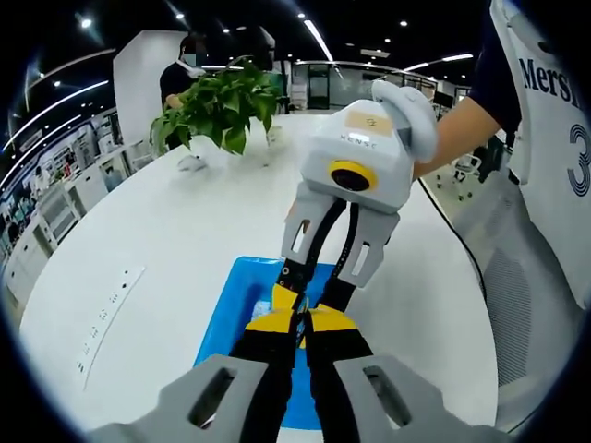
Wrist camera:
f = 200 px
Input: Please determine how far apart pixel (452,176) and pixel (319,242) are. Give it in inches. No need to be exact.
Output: About 123 in.
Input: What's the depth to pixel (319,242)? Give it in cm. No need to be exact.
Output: Roughly 15 cm.
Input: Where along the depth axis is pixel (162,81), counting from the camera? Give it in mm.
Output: Close to 790 mm.
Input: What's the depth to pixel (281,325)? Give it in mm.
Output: I'd estimate 92 mm.
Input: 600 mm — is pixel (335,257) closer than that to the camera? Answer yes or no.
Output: yes
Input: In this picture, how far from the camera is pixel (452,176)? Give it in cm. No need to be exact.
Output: The depth is 219 cm.
